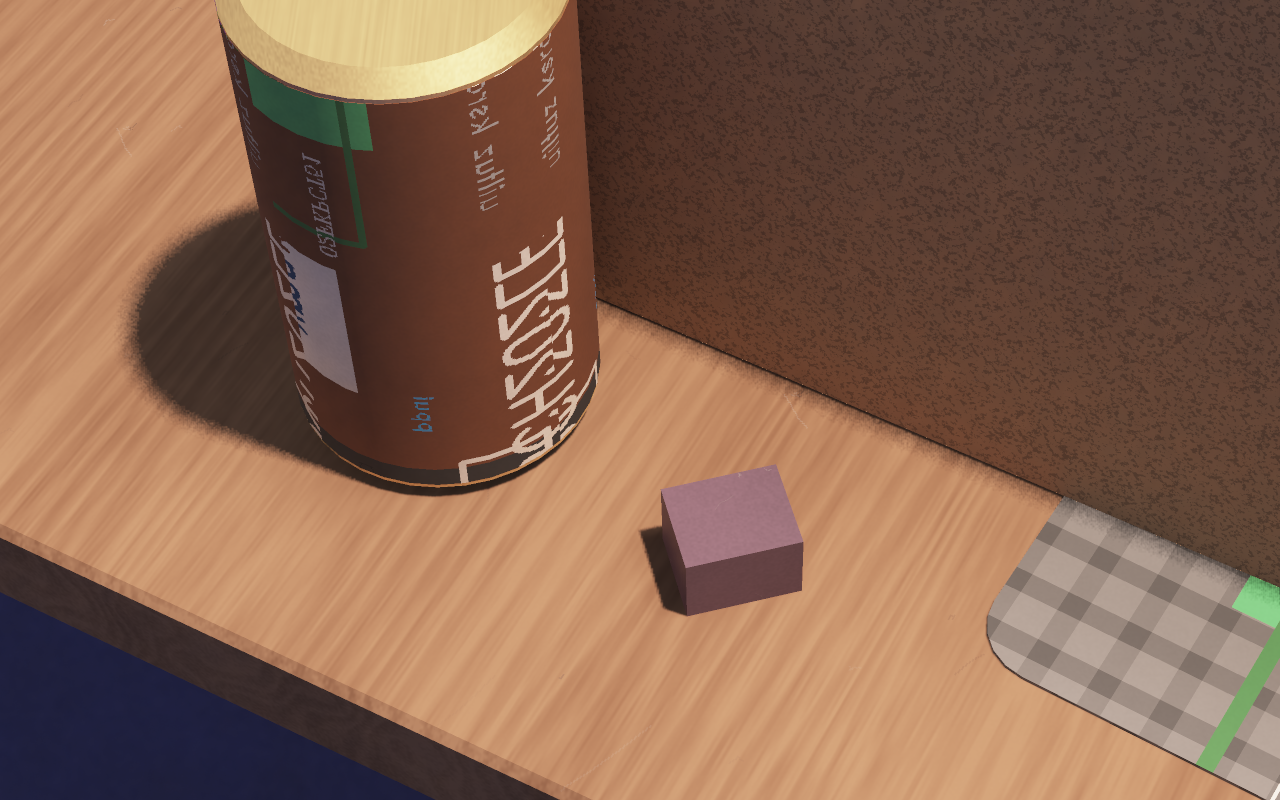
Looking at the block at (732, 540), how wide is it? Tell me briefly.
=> The block at (732, 540) has a width of 1.0 inches.
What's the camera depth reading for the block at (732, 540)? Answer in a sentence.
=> The distance between the camera and the block at (732, 540) comes out to 20.4 inches.
